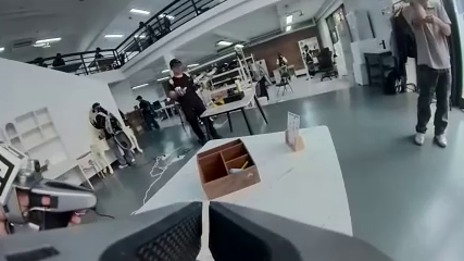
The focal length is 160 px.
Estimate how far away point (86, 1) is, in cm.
400.9
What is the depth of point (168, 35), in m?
4.247
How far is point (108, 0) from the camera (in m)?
4.375
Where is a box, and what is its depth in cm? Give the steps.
Pixel: (216, 162)
Edge pixels: (218, 147), (234, 191)
Size in pixels = √((234 - 218)² + (191 - 147)²) = 47 px
Actual size ≈ 17.1 cm
Depth = focal length × actual size / size in pixels = 160 × 17.1 / 47 = 58.2 cm
